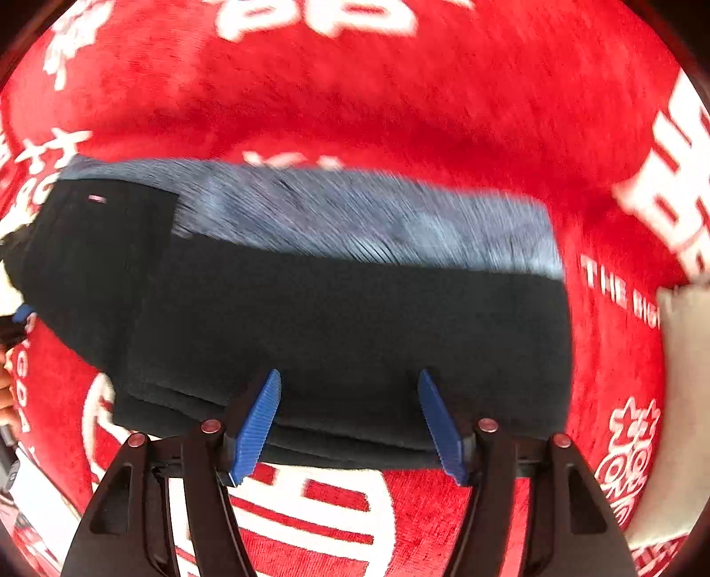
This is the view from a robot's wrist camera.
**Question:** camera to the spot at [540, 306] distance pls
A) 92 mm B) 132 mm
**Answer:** B

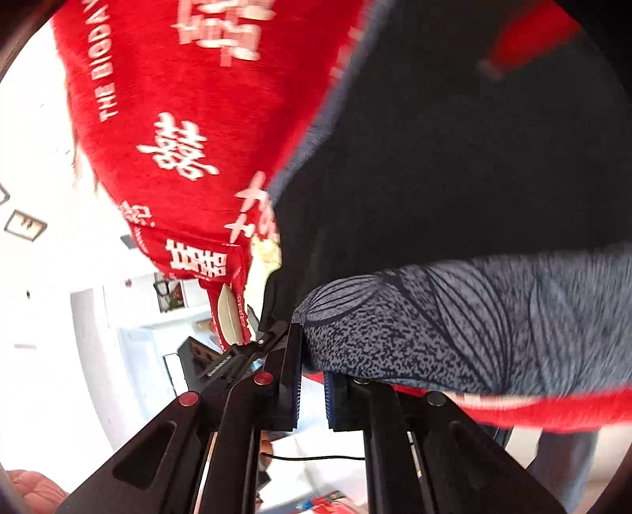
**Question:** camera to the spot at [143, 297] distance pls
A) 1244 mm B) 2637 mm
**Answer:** B

